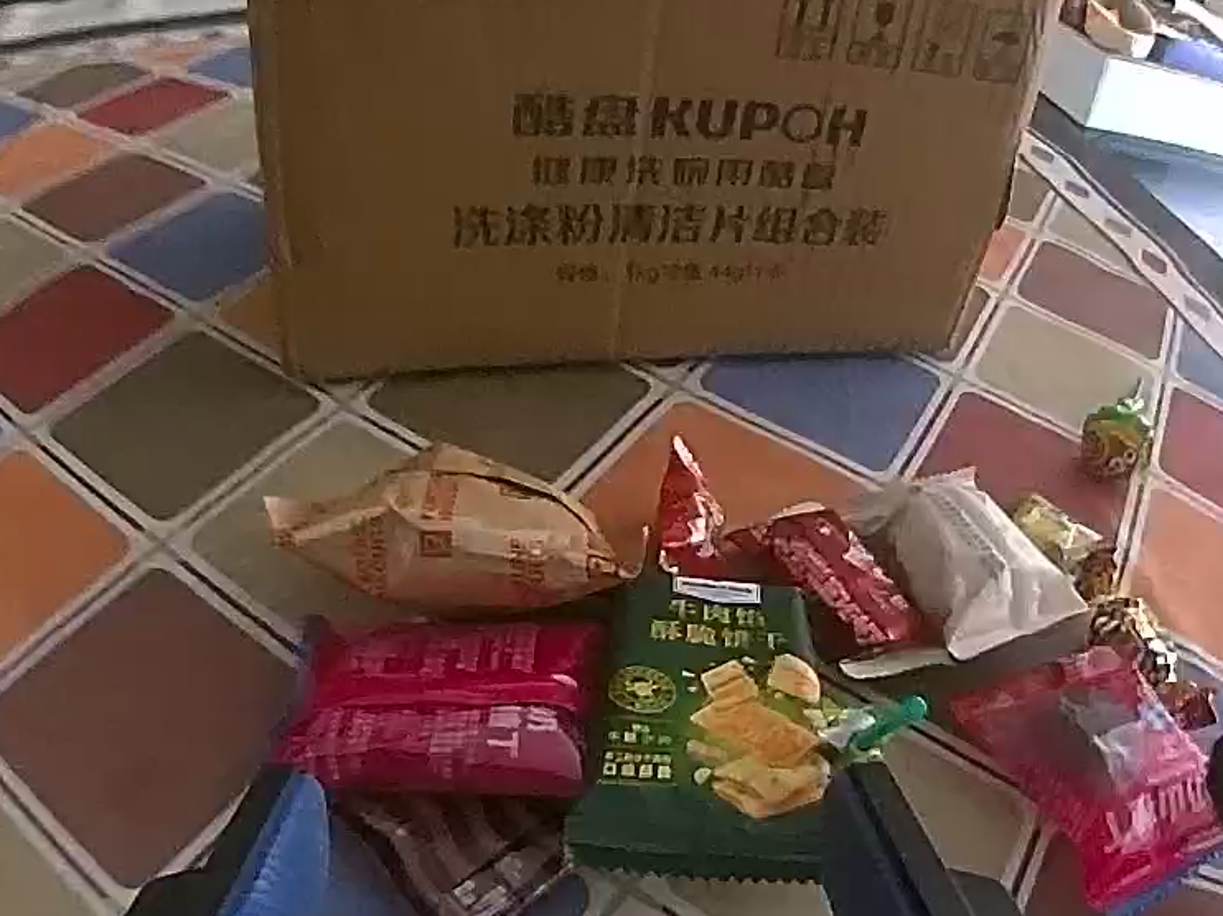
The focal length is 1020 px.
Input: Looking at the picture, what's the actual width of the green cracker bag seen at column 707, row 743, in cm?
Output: The green cracker bag seen at column 707, row 743 is approximately 4.2 cm in width.
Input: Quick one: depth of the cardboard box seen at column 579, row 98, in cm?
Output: Seen from the camera, the cardboard box seen at column 579, row 98 lies at a depth of 24.8 cm.
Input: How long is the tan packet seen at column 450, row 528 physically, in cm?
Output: The true length of the tan packet seen at column 450, row 528, not its pixel size, is 7.0 cm.
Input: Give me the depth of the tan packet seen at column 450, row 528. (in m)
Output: Measured from the camera, the tan packet seen at column 450, row 528 is 0.209 m away.
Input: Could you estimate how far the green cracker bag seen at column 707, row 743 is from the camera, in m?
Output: The distance from the camera to the green cracker bag seen at column 707, row 743 is 0.185 m.
